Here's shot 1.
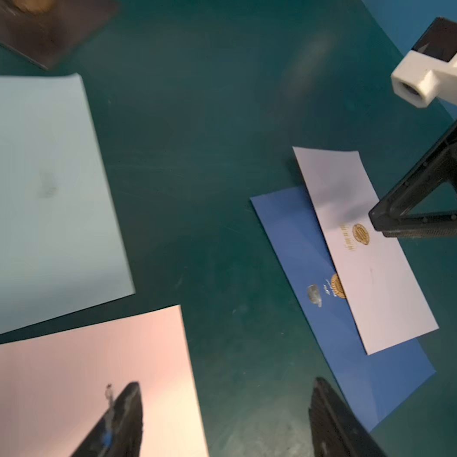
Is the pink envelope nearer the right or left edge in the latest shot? left
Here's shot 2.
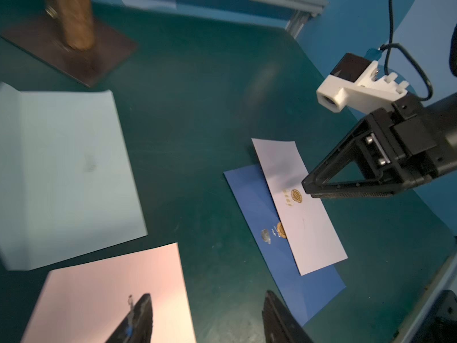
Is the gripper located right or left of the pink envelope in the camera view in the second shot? right
